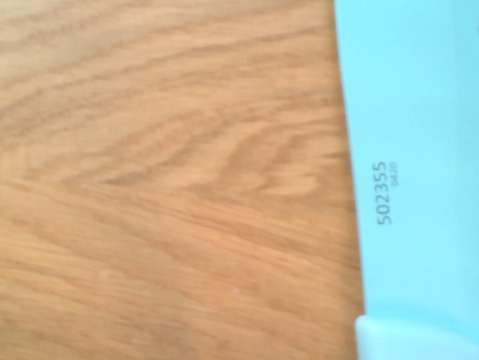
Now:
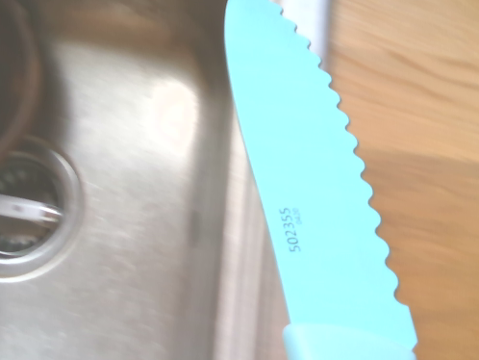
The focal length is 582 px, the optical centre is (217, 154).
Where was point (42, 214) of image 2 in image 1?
out of view
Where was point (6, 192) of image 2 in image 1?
out of view
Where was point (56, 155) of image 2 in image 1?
out of view
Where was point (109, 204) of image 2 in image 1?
out of view
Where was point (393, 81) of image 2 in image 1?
out of view
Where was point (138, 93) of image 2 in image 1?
out of view
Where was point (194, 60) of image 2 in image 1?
out of view
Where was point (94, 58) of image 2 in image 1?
out of view
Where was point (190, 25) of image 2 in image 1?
out of view
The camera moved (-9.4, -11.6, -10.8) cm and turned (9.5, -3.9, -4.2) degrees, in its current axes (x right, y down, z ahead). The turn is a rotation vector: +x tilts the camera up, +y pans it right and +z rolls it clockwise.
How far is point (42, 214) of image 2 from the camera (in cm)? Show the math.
In image 1: out of view, so can't triangulate
Estimated depth ~ 47.7 cm
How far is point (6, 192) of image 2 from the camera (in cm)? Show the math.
In image 1: out of view, so can't triangulate
Estimated depth ~ 49.0 cm
